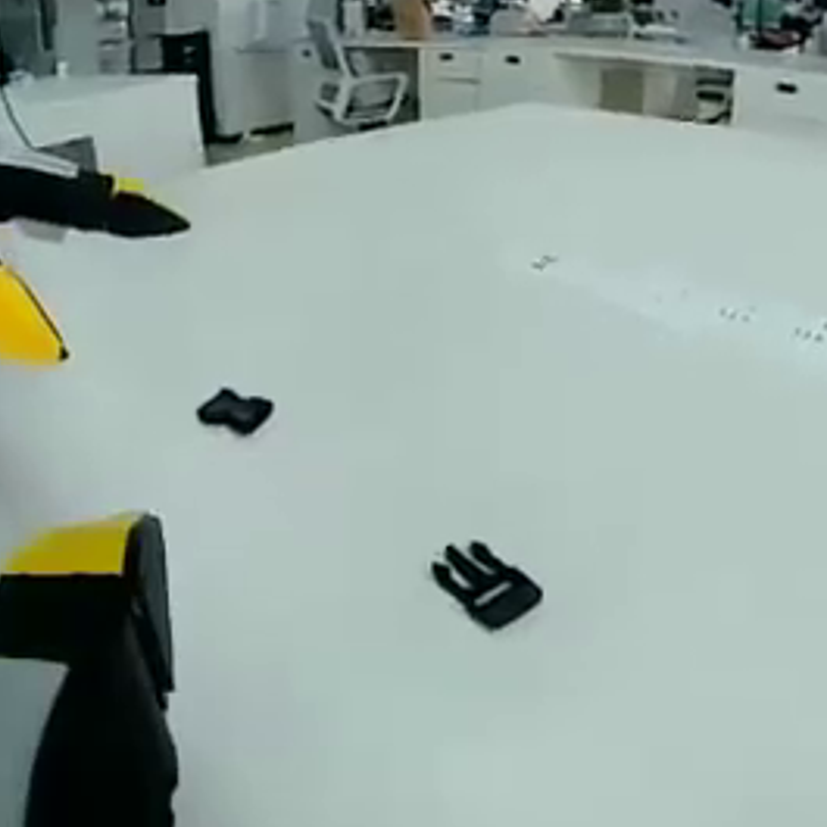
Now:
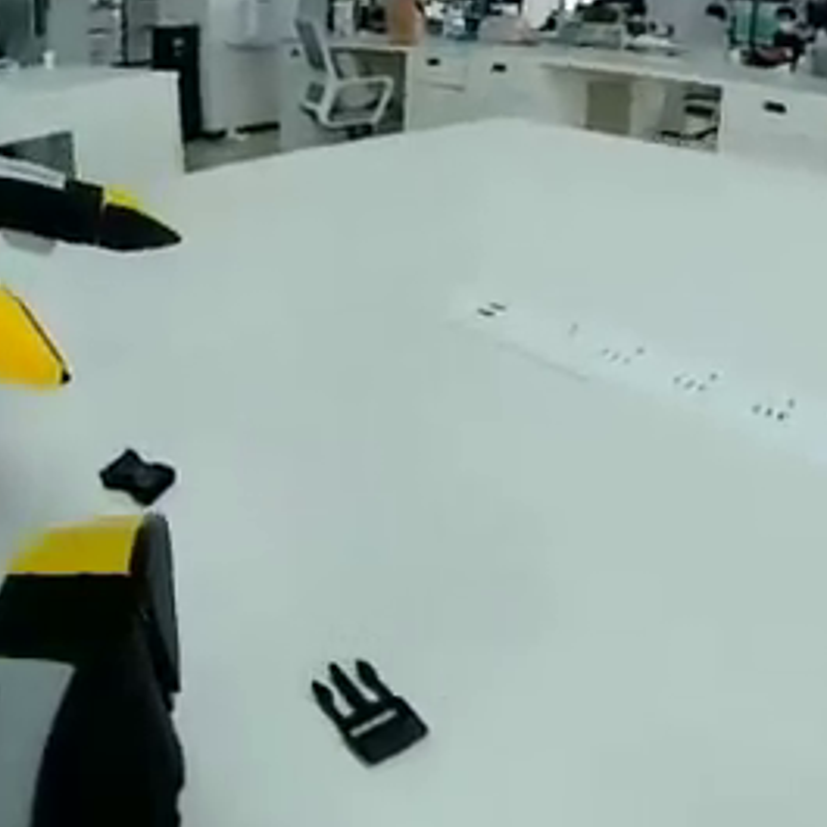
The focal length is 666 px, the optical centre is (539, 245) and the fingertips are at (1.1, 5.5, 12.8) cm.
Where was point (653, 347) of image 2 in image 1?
[697, 288]
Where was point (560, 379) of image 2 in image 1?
[608, 320]
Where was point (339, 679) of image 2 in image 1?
[455, 557]
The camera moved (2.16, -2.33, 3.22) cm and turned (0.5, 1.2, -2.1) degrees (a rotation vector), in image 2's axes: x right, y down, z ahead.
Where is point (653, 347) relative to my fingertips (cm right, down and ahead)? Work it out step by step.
Same point in image 1: (697, 288)
Lens distortion: small
Corrected for the turn = (697, 288) rotated by (-0.5, -1.2, 2.1) degrees = (681, 299)
Parallax in y = 299 - 347 = -48 px
Pixels from centre = 299 - 245 = 54 px
Depth = (focal length * move down - pixels from centre * move ahead) / parallax = (666 * (-2.33) - 54 * 3.22) / (-48) = (-1551.78 - 173.88) / (-48) = -1725.66 / (-48) = 36.0 cm
Right of the camera ≈ 6.3 cm
Down from the camera ≈ 5.6 cm
From the fingertips = (right, down, depth) - fingertips = (6.3, 5.6, 36.0) - (1.1, 5.5, 12.8) = (5.2, 0.1, 23.2) cm
Between the fingers? no
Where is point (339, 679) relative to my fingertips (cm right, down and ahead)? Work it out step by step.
Same point in image 1: (455, 557)
Lens distortion: too large to triangulate
Depth ≈ 14.8 cm
Right of the camera ≈ -5.5 cm
Down from the camera ≈ 11.9 cm
From the fingertips = (right, down, depth) - fingertips = (-5.5, 11.9, 14.8) - (1.1, 5.5, 12.8) = (-6.6, 6.4, 2.0) cm
Between the fingers? no
